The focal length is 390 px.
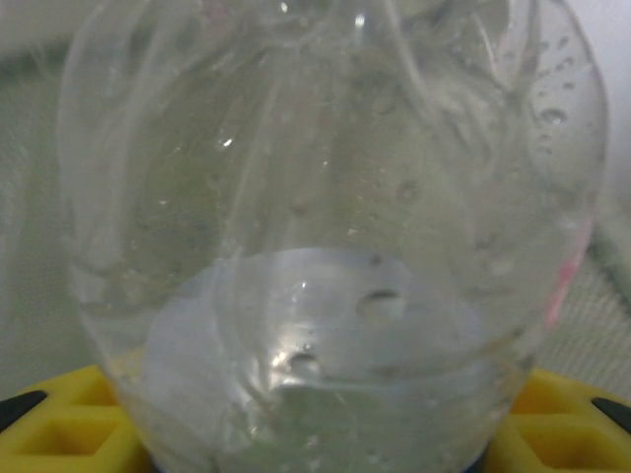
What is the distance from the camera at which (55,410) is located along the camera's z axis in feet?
0.20

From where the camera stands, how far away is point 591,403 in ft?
0.20

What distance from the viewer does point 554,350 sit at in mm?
154

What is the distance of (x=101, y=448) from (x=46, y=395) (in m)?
0.02

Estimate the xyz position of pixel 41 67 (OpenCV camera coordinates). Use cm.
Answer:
(-9.0, -5.5, 12.6)

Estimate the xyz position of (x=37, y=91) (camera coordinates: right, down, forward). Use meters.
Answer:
(-0.090, -0.047, 0.125)

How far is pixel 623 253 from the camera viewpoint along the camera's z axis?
0.453 ft

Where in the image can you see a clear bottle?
(325,246)

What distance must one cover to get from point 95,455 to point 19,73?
12.5 centimetres

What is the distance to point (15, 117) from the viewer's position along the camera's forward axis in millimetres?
122

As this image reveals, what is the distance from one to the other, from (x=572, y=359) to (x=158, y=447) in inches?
6.22

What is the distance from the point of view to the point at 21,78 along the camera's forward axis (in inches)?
4.77

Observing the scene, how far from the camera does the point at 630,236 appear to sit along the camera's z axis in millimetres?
138

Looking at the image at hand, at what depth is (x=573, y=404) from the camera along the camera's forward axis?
0.202 feet
